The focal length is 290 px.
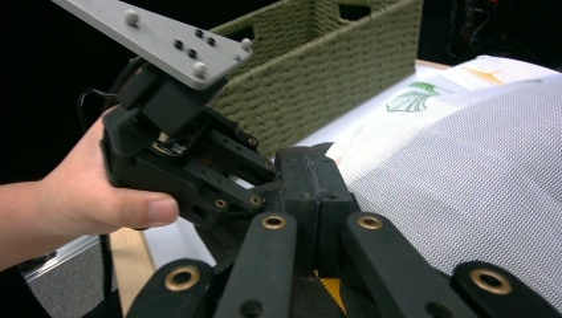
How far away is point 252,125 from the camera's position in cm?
34.2

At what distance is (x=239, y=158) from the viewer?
19.0 cm

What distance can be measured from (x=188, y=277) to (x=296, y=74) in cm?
31.4

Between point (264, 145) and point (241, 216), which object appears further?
point (264, 145)

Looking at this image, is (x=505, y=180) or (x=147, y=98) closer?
(x=505, y=180)

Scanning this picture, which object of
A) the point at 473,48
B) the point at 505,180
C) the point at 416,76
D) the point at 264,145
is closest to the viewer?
the point at 505,180

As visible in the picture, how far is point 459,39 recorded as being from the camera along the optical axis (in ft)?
5.128

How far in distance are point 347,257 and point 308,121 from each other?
32.3cm

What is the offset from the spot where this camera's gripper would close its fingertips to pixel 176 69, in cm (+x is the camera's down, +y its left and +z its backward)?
(-4.3, 5.1, -0.5)

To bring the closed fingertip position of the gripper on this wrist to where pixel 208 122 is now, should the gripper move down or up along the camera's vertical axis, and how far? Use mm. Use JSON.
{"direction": "up", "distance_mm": 30}

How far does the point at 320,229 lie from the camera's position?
81 millimetres

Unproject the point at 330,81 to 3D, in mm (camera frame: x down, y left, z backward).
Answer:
(-102, -66, -380)

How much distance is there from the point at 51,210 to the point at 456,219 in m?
0.219

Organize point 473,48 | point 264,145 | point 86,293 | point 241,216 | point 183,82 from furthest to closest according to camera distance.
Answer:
1. point 473,48
2. point 86,293
3. point 264,145
4. point 241,216
5. point 183,82

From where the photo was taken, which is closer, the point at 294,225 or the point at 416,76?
the point at 294,225

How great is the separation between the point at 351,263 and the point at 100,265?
4.704ft

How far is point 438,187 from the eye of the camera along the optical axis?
4.13 inches

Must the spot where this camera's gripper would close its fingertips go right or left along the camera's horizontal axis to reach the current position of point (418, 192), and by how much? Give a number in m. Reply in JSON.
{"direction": "right", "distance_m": 0.043}

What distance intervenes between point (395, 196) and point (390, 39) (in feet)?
1.194

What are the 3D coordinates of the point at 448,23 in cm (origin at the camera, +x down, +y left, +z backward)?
(-66.2, -82.1, -139.5)

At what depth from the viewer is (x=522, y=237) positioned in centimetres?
8.8

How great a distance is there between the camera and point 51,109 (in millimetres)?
869

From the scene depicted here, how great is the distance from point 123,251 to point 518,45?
2076mm

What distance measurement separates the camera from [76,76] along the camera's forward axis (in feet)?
2.856

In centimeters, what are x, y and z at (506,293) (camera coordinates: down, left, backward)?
(2.4, -4.1, -5.2)

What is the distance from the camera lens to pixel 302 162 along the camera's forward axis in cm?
11.0

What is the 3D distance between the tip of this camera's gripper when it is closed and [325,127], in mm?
305
